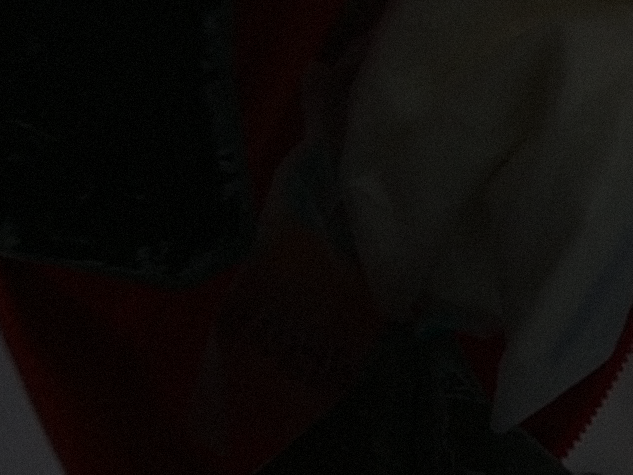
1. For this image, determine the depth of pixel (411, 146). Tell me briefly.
I'd estimate 13.1 cm.
